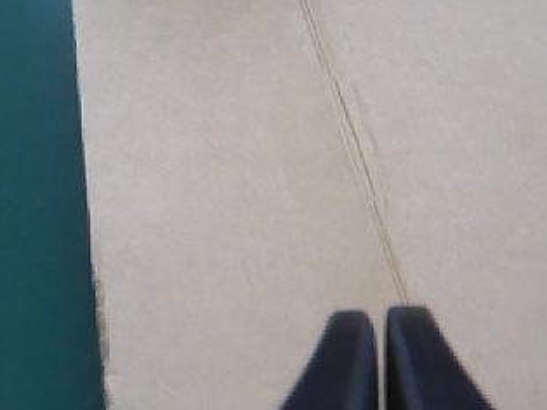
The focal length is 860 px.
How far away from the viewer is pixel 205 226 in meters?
0.32

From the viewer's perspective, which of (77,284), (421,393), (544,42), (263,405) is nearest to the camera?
(421,393)

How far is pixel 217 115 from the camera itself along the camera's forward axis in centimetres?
35.1

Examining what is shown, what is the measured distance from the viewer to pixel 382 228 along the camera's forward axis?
1.018 ft

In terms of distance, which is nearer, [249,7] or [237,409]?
[237,409]

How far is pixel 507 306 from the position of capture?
0.29 metres

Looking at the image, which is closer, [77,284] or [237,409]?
[237,409]

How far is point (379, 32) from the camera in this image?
372 millimetres

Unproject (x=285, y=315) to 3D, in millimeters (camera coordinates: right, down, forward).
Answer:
(4, 37, 294)

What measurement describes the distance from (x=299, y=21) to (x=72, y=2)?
0.10 metres

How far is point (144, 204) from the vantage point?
0.33m

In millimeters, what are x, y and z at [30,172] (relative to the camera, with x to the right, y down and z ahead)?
(-92, -13, 342)

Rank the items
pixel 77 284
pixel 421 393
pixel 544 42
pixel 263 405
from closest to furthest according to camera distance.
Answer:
1. pixel 421 393
2. pixel 263 405
3. pixel 77 284
4. pixel 544 42

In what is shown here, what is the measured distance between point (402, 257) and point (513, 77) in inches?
4.02

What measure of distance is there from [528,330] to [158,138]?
0.16m

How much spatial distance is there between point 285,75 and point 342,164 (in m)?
0.05

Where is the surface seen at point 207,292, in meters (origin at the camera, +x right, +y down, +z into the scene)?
(-0.022, 0.030, 0.301)

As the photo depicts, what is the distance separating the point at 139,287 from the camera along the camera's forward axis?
30.5cm

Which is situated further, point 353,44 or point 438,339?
point 353,44

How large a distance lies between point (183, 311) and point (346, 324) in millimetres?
191

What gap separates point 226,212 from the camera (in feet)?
1.05

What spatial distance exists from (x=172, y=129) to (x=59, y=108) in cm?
4.9

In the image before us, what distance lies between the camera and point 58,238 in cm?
32.2
